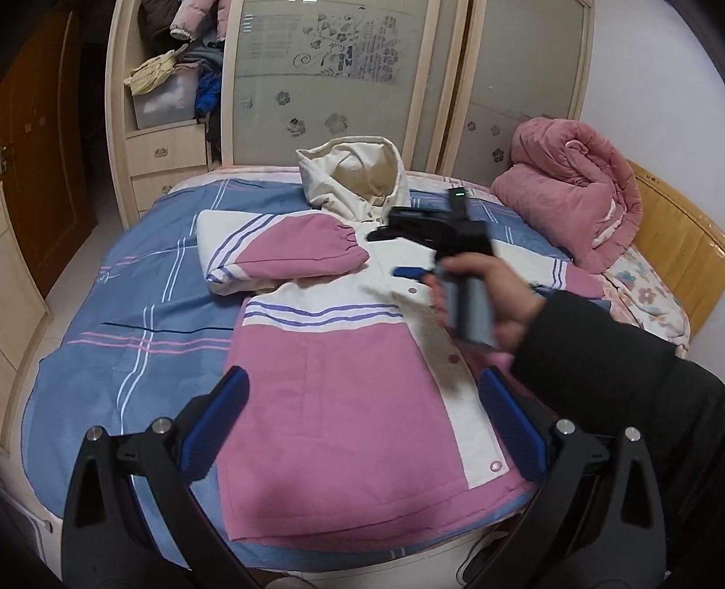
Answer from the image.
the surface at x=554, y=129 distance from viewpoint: 29.1 inches
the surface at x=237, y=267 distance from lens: 14.6 inches
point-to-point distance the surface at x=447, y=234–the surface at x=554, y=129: 37.0 inches
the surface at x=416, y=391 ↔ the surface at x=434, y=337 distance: 4.0 inches
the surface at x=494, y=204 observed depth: 40.0 inches
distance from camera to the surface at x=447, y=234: 11.8 inches
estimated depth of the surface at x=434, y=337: 16.1 inches
